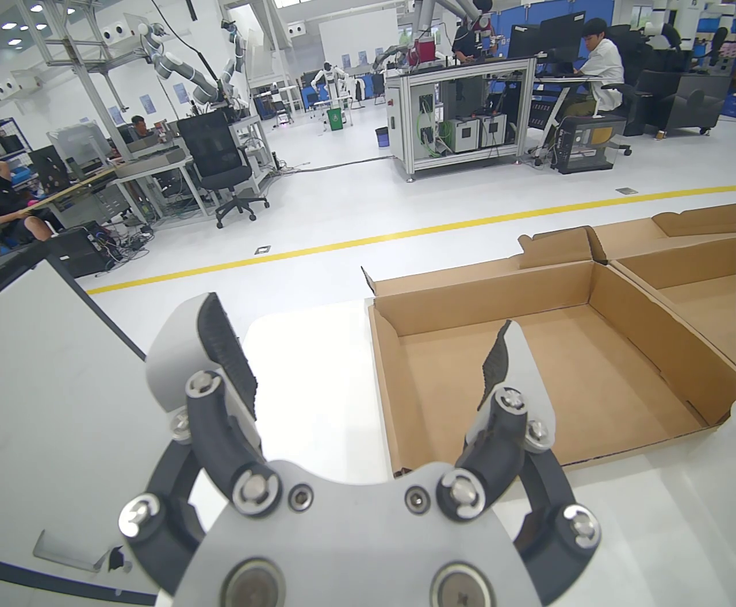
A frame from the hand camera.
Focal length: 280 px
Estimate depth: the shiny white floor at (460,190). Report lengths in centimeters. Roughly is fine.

I'd estimate 262 centimeters.

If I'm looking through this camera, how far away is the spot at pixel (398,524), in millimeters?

Depth: 55 millimeters.

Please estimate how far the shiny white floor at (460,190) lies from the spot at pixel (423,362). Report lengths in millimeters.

The distance is about 2704 millimeters.

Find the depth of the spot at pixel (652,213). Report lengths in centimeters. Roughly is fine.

I'd estimate 186 centimeters.

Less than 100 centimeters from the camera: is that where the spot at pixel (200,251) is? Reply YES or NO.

NO

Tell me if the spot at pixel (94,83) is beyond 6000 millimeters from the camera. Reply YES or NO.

NO

